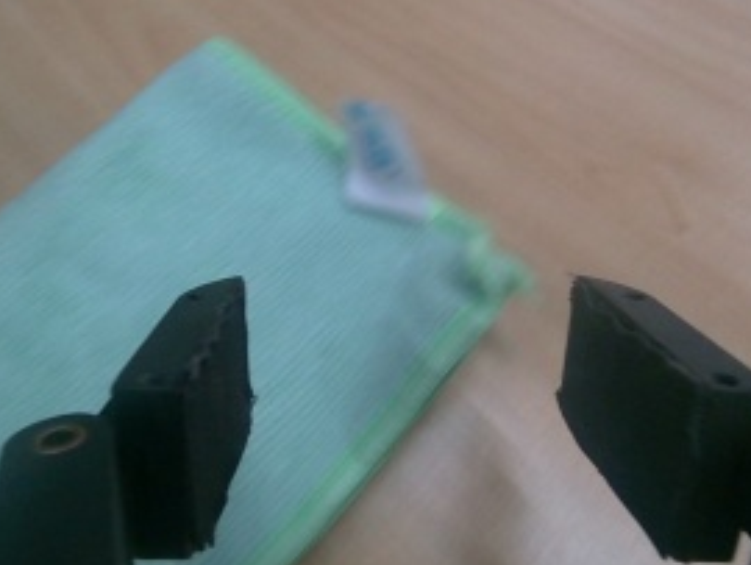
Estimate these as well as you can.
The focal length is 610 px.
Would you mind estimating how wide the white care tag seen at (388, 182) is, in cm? about 2.0 centimetres
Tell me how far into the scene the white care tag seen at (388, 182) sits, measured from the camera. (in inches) about 7.0 inches
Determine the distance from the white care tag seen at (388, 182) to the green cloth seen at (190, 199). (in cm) about 5.8 centimetres
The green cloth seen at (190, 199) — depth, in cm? about 17.7 centimetres
